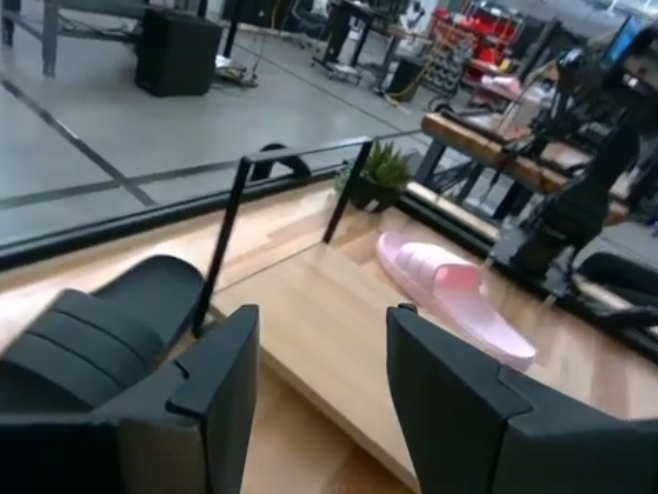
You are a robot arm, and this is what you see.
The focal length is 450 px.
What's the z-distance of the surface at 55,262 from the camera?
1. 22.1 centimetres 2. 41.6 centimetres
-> 2
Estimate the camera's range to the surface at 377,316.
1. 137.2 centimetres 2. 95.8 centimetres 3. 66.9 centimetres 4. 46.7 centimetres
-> 4
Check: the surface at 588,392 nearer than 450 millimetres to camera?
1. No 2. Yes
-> 1
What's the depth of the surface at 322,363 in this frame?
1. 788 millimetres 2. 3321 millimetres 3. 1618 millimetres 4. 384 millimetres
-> 4
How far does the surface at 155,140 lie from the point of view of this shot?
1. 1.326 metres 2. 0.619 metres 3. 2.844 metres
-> 3
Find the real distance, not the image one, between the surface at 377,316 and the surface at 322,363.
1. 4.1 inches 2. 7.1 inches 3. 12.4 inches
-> 1
